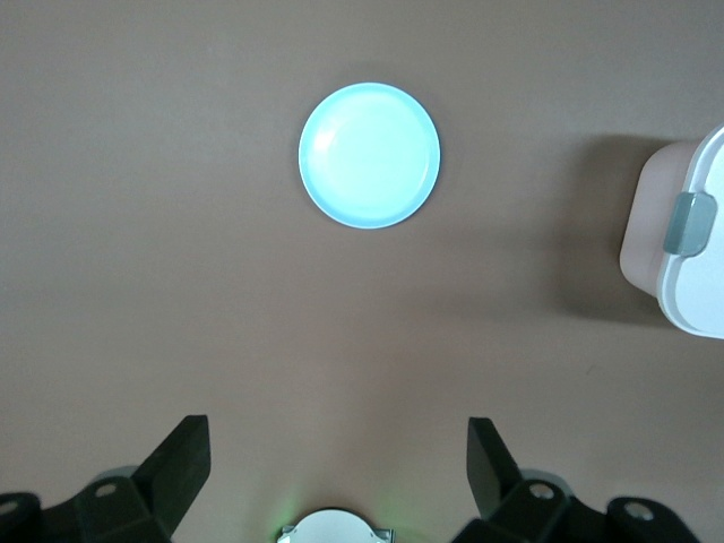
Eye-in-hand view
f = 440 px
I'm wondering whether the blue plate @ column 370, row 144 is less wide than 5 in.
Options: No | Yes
No
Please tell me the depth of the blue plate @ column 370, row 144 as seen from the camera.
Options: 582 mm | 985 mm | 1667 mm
582 mm
